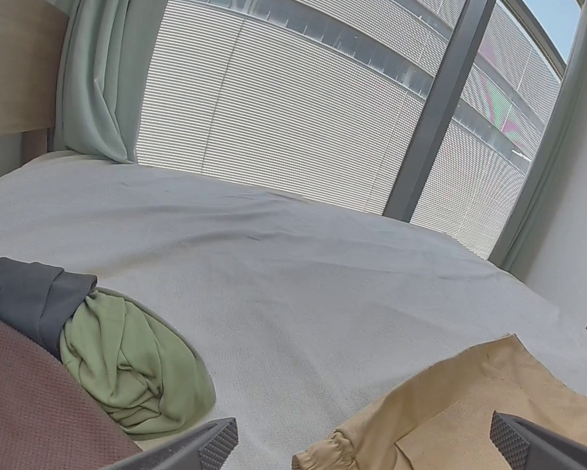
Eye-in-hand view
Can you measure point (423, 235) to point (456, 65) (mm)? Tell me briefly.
As the crow flies, point (423, 235) to point (456, 65) is 952 millimetres.
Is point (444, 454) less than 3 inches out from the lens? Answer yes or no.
no
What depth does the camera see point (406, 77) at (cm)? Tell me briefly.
Seen from the camera, point (406, 77) lies at a depth of 126.8 centimetres.
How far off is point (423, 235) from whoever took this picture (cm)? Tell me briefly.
The distance between the lens and point (423, 235) is 120.5 centimetres.
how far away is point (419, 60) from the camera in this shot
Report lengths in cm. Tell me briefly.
Looking through the camera, point (419, 60) is about 124.9 centimetres away.
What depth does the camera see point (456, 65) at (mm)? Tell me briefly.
The range from the camera to point (456, 65) is 1182 millimetres.
